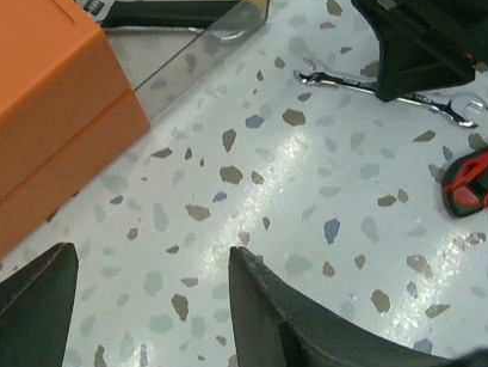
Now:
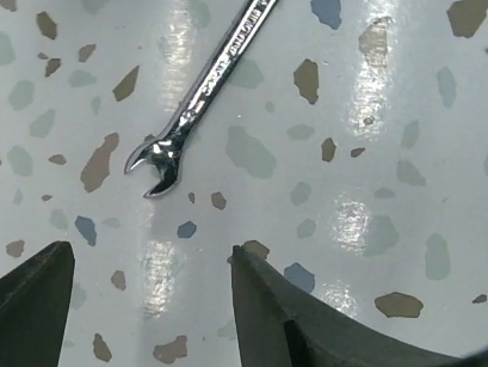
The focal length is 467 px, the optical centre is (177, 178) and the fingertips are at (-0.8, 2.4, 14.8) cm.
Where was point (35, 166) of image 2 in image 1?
[205, 335]
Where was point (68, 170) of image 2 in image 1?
[224, 350]
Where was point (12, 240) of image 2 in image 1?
out of view
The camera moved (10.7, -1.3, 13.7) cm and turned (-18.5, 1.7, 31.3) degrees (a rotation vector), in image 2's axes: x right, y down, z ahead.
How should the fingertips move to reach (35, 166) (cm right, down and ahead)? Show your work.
Match in image 1: (205, 335)
Lens distortion: small
With the camera's turn undone = (205, 335) rotated by (18.5, -1.7, -31.3) degrees = (225, 154)
Shift in x = 225 - 35 = 190 px
Pixels from centre = 225 - 177 = 48 px
Depth = (focal length · move right - pixels from centre · move ahead) / shift = (467 · 10.7 - 48 · 13.7) / 190 = (4996.9 - 657.6) / 190 = 4339.3 / 190 = 22.8 cm
Right of the camera = (x - centre x) · depth / focal length = (35 - 177) · 22.8 / 467 = -6.9 cm
Down from the camera = (y - centre y) · depth / focal length = (166 - 178) · 22.8 / 467 = -0.6 cm
Offset = (right, down, depth) - fingertips = (-6.9, -0.6, 22.8) - (-0.8, 2.4, 14.8) = (-6.1, -3.0, 8.0) cm
Between the fingers? no
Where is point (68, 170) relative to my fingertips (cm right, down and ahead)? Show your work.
Match in image 1: (224, 350)
Lens distortion: small
With the camera's turn undone = (224, 350) rotated by (18.5, -1.7, -31.3) degrees = (247, 156)
Shift in x = 247 - 68 = 179 px
Pixels from centre = 247 - 177 = 70 px
Depth = (focal length · move right - pixels from centre · move ahead) / shift = (467 · 10.7 - 70 · 13.7) / 179 = (4996.9 - 959) / 179 = 4037.9 / 179 = 22.6 cm
Right of the camera = (x - centre x) · depth / focal length = (68 - 177) · 22.6 / 467 = -5.3 cm
Down from the camera = (y - centre y) · depth / focal length = (170 - 178) · 22.6 / 467 = -0.4 cm
Offset = (right, down, depth) - fingertips = (-5.3, -0.4, 22.6) - (-0.8, 2.4, 14.8) = (-4.5, -2.8, 7.8) cm
Between the fingers? no
